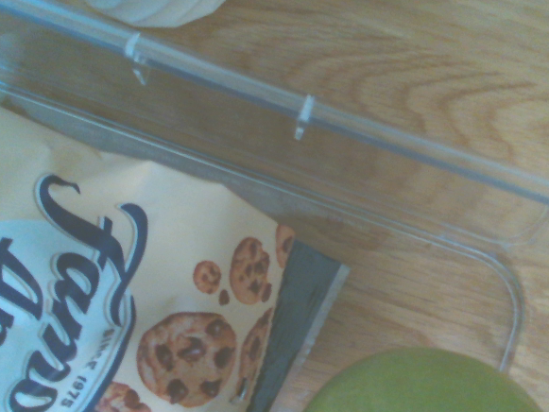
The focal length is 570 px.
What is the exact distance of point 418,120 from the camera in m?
0.198

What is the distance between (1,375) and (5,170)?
49mm

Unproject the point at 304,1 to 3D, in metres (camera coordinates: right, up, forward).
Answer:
(0.010, 0.071, 0.198)

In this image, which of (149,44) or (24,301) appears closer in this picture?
(24,301)

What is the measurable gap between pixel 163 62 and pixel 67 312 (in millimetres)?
95

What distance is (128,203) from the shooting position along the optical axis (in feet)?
0.475

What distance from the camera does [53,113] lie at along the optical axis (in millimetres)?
203

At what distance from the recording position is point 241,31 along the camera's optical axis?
19.8 cm

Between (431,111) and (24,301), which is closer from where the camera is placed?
(24,301)

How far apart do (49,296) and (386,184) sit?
115 millimetres

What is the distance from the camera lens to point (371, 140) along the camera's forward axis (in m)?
0.198

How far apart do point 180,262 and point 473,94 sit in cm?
11.8

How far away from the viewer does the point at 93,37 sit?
19.7 centimetres

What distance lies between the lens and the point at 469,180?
7.84 inches

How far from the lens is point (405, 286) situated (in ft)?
0.656

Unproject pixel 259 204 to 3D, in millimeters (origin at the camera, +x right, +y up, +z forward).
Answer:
(-5, 0, 199)

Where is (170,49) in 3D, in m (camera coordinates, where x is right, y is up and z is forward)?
(-0.035, 0.053, 0.196)

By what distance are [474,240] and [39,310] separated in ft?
0.462

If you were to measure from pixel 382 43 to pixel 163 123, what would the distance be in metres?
0.080

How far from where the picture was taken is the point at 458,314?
0.659ft

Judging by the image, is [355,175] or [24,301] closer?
[24,301]
